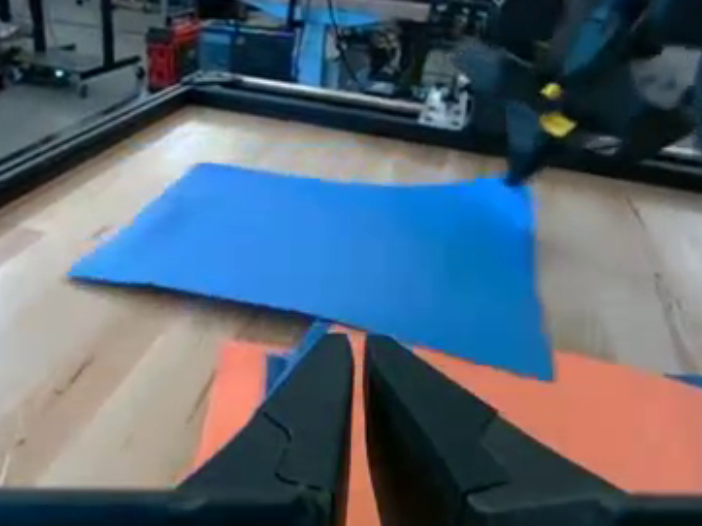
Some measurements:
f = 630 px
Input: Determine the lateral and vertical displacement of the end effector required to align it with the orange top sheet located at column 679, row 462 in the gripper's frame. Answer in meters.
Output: 0.179 to the right and 0.145 down
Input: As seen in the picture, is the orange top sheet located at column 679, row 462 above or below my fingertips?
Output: below
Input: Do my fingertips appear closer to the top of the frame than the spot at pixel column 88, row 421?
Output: yes
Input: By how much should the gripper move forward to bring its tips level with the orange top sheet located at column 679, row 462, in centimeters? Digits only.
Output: 15.7
